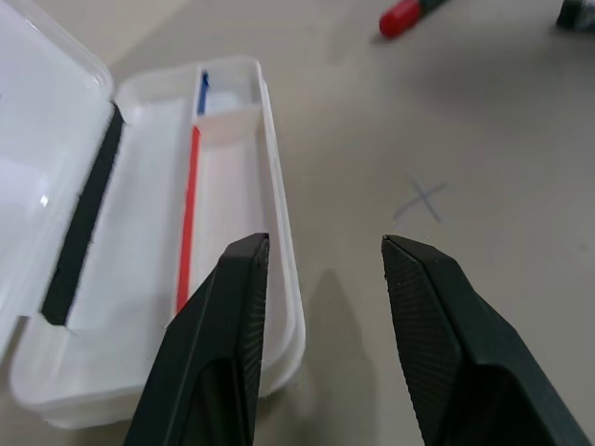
Q1. As seen in the photo, which lies farther from the camera: pixel <86, 324> or pixel <275, 123>?
Options: pixel <86, 324> | pixel <275, 123>
A1. pixel <275, 123>

Q2. I want to know how far pixel <108, 216> is from the camera.
Options: 30 millimeters | 176 millimeters | 97 millimeters | 54 millimeters
A2. 176 millimeters

Q3. What's the depth to pixel <247, 116>?
Options: 107 millimeters | 203 millimeters | 57 millimeters | 30 millimeters
A3. 203 millimeters

Q4. Is pixel <440, 434> set back farther from the camera than pixel <592, 36>?
Options: Yes | No
A4. No

Q5. Please report the distance between the lens and pixel <460, 286>.
Options: 107 millimeters | 70 millimeters | 46 millimeters
A5. 70 millimeters

Q6. How far is it from pixel <108, 216> over to pixel <275, 123>?
Options: 9 millimeters | 45 millimeters | 99 millimeters | 21 millimeters
A6. 99 millimeters

